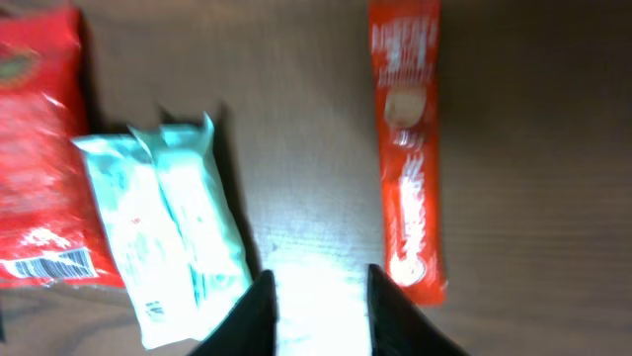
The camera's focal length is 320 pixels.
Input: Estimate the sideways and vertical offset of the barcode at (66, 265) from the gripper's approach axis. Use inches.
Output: Left: 5.5 inches / down: 1.9 inches
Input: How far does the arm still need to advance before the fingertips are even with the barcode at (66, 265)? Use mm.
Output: Approximately 69 millimetres
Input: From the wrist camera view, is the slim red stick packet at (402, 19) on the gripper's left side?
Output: No
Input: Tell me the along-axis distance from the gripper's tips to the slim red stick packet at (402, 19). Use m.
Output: Approximately 0.100 metres
